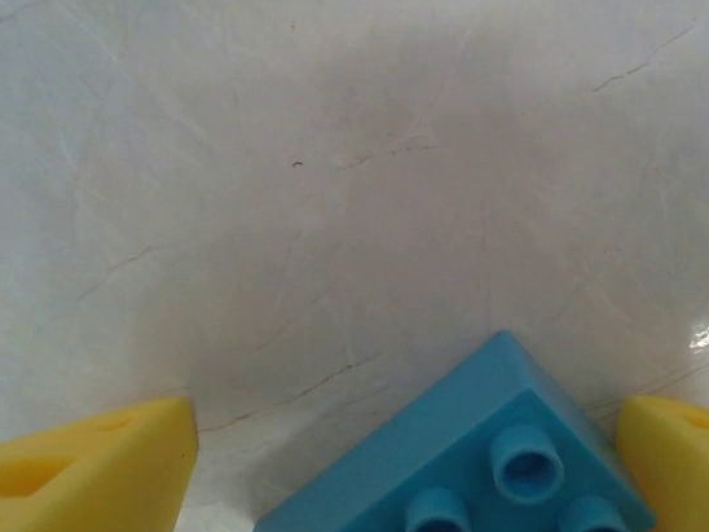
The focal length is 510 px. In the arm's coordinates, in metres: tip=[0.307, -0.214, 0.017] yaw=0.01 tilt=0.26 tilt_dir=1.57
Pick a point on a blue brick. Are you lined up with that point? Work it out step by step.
Blue brick: pixel (511, 438)
Spot straight below the gripper: (404, 424)
Error right in the picture ≈ 0.015 m
Error up in the picture ≈ 0.010 m (as if seen from straight overhead; perspective puts the point's pixel below the landing spot)
Picture right, in the arm's axes = (cos(yaw), sin(yaw)) = (cos(0.01), sin(0.01)) = (1.000, 0.010)
Picture up, in the arm's axes = (-sin(yaw), cos(yaw)) = (-0.010, 1.000)
Move = error right × picture right + error up × picture up = 0.015 × (1.000, 0.010) + 0.010 × (-0.010, 1.000) = (0.015, 0.010) m
Goal = tip + move = (0.307, -0.214) + (0.015, 0.010) = (0.322, -0.204) m
Length of the move = √(0.015² + 0.010²) = 0.018 m
Lined up (within 0.02 m)? 0.018 < 0.02, so yes
